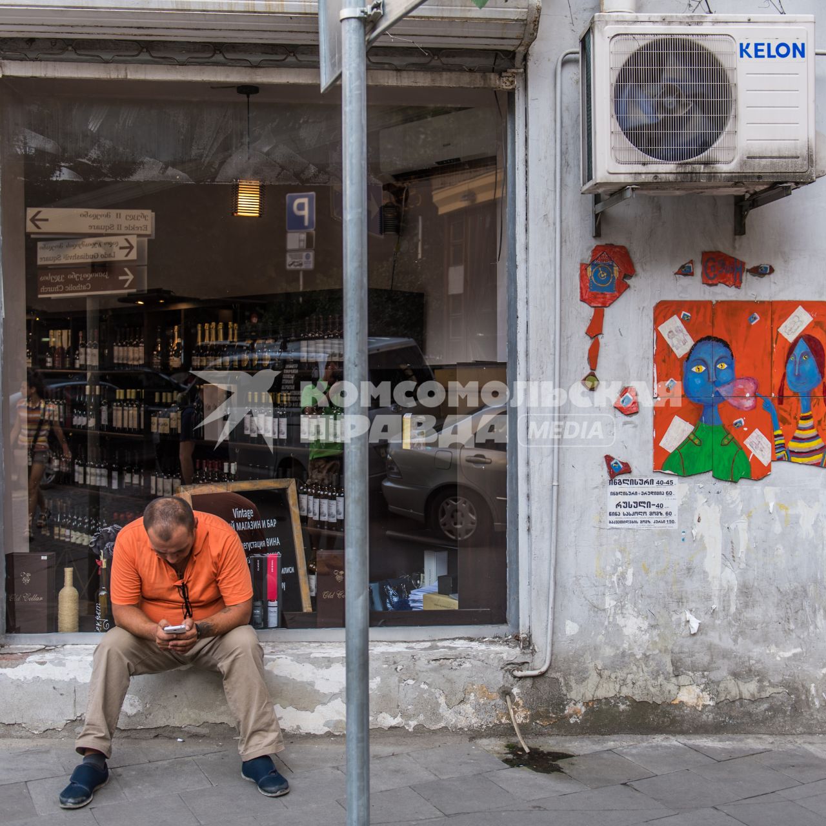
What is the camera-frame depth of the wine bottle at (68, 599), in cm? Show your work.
Opposite edges: (68, 566), (68, 632)
True size parallel to the image plane ~ 35.9 cm
Apparent size = 632 - 566 = 66 px
Focal length ~ 890 px
Depth = focal length * true size / apparent size = 890 * 35.9 / 66 = 484.1 cm
